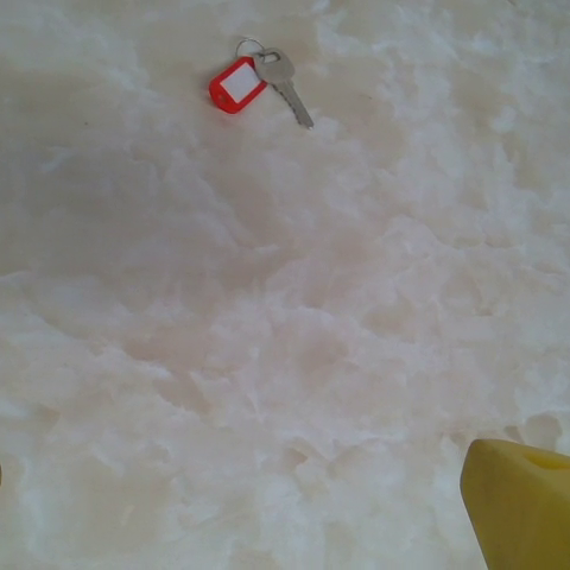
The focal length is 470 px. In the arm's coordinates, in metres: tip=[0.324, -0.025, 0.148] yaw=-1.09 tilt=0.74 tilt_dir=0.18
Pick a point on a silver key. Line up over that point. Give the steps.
Silver key: pixel (276, 70)
Going straight down, the gripper lands at: (155, 427)
Error right in the picture: about 0.061 m
Error up in the picture: about 0.203 m
Picture right, in the arm's axes = (cos(yaw), sin(yaw)) = (cos(-1.09), sin(-1.09)) = (0.462, -0.887)
Picture up, in the arm's axes = (-sin(yaw), cos(yaw)) = (0.887, 0.462)
Move = error right * picture right + error up * picture up = 0.061 * (0.462, -0.887) + 0.203 * (0.887, 0.462) = (0.208, 0.040) m
Goal = tip + move = (0.324, -0.025) + (0.208, 0.040) = (0.532, 0.015) m
Length of the move = sqrt(0.208^2 + 0.040^2) = 0.212 m
Lined up before moving (within 0.02 m)? 0.212 >= 0.02, so no
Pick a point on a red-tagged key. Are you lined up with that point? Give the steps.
Red-tagged key: pixel (236, 86)
Going straight down, the gripper lands at: (155, 427)
Error right in the picture: about 0.036 m
Error up in the picture: about 0.185 m
Picture right, in the arm's axes = (cos(yaw), sin(yaw)) = (cos(-1.09), sin(-1.09)) = (0.462, -0.887)
Picture up, in the arm's axes = (-sin(yaw), cos(yaw)) = (0.887, 0.462)
Move = error right * picture right + error up * picture up = 0.036 * (0.462, -0.887) + 0.185 * (0.887, 0.462) = (0.181, 0.054) m
Goal = tip + move = (0.324, -0.025) + (0.181, 0.054) = (0.505, 0.029) m
Length of the move = sqrt(0.181^2 + 0.054^2) = 0.189 m
Lined up (within 0.02 m)? 0.189 >= 0.02, so no
